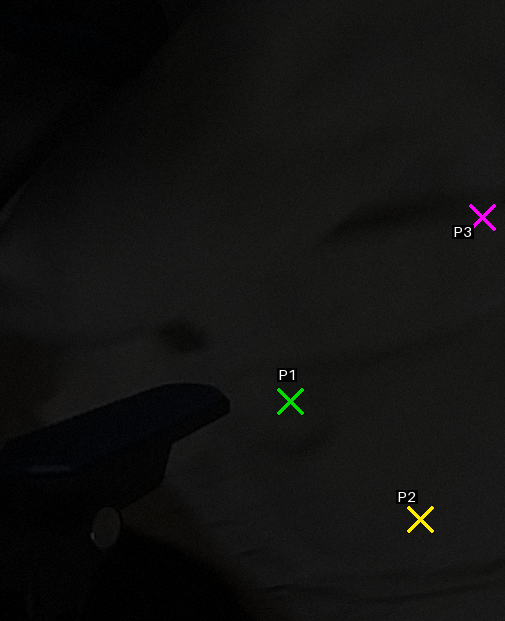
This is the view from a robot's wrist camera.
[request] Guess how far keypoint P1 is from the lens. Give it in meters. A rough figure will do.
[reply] Looks like 0.16 m.
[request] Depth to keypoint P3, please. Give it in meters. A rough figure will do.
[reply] Somewhere near 0.12 m.
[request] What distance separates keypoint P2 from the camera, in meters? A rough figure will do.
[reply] Roughly 0.18 m from the viewpoint.
